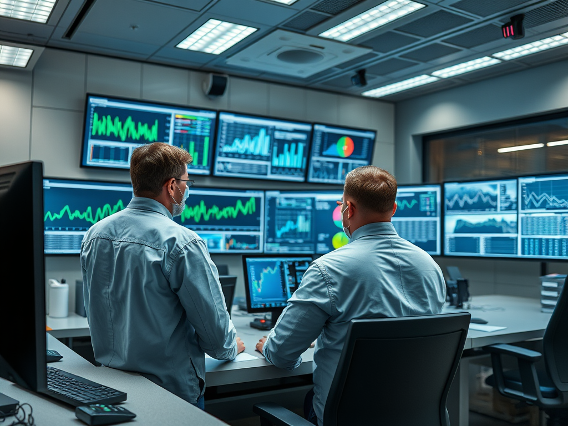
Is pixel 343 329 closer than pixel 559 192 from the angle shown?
Yes

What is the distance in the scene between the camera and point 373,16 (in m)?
2.98

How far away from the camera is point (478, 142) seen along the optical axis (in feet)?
14.7

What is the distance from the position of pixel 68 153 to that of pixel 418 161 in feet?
10.0

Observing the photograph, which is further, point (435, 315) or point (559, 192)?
point (559, 192)

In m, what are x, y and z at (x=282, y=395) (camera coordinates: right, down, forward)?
(-0.01, 0.88, 2.49)

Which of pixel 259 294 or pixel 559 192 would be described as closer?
pixel 259 294

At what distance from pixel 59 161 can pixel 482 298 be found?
3.16 metres

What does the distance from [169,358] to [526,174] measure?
2983 mm

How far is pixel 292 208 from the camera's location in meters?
4.07

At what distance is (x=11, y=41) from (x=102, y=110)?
2.45 feet

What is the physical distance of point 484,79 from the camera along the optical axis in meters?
4.23

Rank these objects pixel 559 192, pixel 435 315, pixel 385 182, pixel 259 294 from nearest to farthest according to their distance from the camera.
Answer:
pixel 435 315
pixel 385 182
pixel 259 294
pixel 559 192

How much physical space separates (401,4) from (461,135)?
2064 mm

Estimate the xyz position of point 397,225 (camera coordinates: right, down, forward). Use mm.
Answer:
(897, 99, 4078)

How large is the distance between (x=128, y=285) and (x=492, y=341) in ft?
5.88

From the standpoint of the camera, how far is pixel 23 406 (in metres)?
1.10

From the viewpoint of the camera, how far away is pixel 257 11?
2.90 metres

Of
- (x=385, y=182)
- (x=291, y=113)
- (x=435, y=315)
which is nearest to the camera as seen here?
(x=435, y=315)

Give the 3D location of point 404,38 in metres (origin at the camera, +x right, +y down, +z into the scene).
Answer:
(0.78, -1.13, 3.34)

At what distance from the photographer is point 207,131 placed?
395cm

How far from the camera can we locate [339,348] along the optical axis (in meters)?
1.49

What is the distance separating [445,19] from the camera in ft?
9.98
